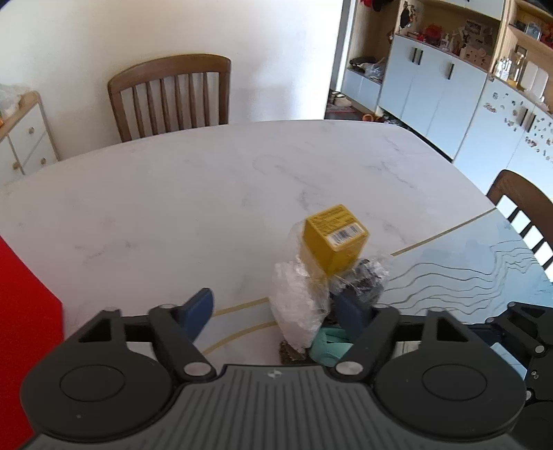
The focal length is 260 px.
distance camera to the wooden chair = 82.1 cm.
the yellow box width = 3.8 cm.
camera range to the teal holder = 15.4 cm.
